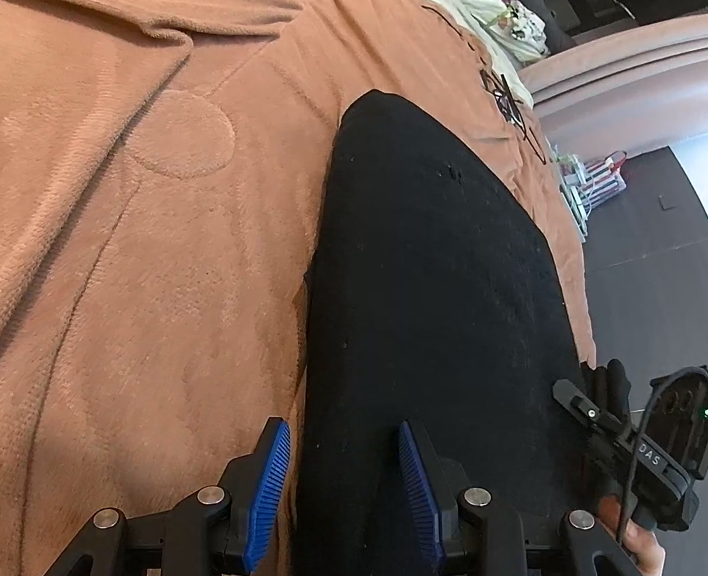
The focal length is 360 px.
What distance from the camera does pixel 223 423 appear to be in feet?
0.335

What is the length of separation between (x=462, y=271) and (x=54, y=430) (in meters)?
0.192

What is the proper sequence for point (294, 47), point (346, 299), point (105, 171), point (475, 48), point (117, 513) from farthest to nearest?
point (475, 48) → point (294, 47) → point (346, 299) → point (105, 171) → point (117, 513)

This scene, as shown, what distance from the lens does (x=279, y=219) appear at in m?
0.144

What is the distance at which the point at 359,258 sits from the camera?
145 millimetres

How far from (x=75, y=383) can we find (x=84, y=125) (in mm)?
87

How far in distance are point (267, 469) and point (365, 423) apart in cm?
4.5

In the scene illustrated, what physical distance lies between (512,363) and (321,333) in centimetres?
12.6

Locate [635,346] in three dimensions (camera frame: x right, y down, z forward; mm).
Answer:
(1133, 189, 1090)

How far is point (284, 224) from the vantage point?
146 millimetres

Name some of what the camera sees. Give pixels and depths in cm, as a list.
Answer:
- fleecy tan blanket (76, 250): 8.2 cm
- black fabric pants (432, 337): 15.5 cm

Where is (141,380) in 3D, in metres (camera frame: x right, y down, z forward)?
(-0.061, 0.025, 0.087)

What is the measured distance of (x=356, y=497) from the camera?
0.103 meters

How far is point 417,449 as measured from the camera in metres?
0.095

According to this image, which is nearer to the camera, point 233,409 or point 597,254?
point 233,409

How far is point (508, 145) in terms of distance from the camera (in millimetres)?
463

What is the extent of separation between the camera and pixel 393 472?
0.378ft

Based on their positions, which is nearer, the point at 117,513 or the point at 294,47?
the point at 117,513
